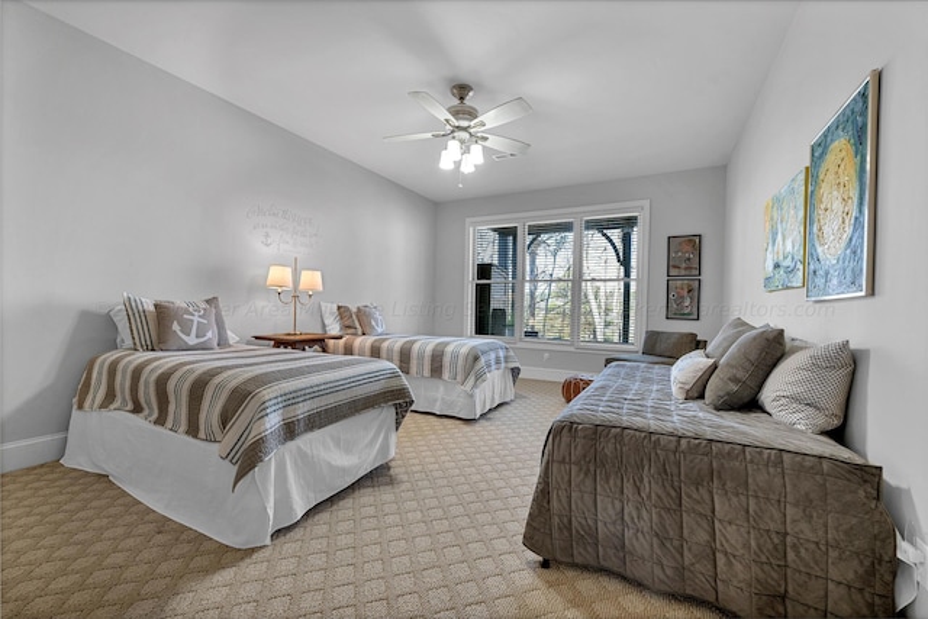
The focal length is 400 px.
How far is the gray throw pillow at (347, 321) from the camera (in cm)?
446.5
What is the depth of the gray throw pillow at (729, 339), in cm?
247.1
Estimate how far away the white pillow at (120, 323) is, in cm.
262.2
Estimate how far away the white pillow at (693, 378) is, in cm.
205.9
